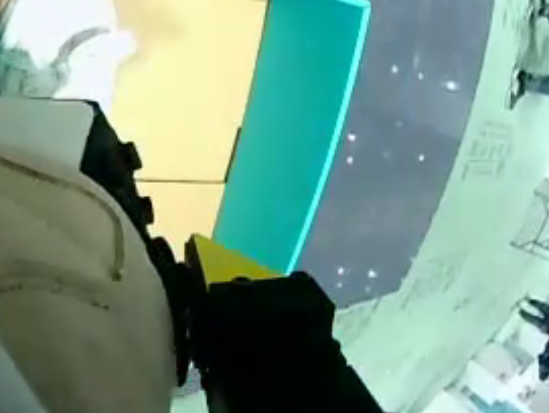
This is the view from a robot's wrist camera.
Between the surface at (193, 81) and the surface at (400, 369), what's closest to the camera?
A: the surface at (400, 369)
B: the surface at (193, 81)
B
Between the surface at (179, 217) and the surface at (298, 169), what's closest to the camera?
A: the surface at (179, 217)
B: the surface at (298, 169)
B
Between the surface at (53, 55) and the surface at (414, 343), what's closest to the camera?
A: the surface at (414, 343)
B: the surface at (53, 55)
B
I'd like the distance from the camera to the surface at (270, 152).
A: 42.9 cm
B: 24.1 cm
A
Compute the norm of the vector from the surface at (270, 152) to the surface at (53, 55).
A: 6.3 cm
B: 23.1 cm
C: 3.3 cm
D: 12.0 cm
B
Straight-line distance, the surface at (400, 369) to the surface at (179, 217)?
A: 175.2 cm
B: 367.7 cm
B
